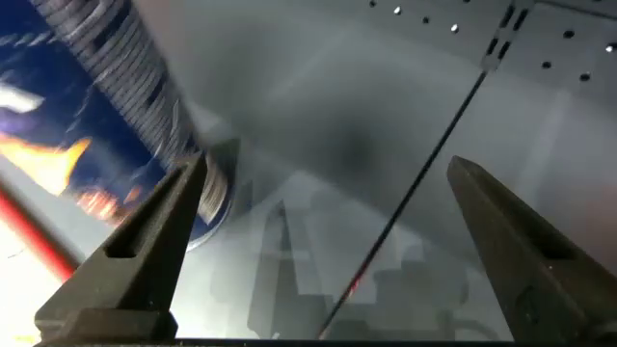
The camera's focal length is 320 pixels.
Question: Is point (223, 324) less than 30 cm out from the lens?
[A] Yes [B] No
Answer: [A]

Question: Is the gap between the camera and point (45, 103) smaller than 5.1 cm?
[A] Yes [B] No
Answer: [B]

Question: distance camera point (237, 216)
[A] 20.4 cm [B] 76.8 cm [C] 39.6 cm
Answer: [A]

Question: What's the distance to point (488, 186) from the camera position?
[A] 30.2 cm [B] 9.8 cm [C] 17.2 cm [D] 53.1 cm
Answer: [B]

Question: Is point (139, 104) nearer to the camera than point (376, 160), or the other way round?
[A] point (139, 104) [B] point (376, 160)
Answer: [A]

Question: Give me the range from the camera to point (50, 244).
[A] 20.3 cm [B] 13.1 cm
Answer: [A]

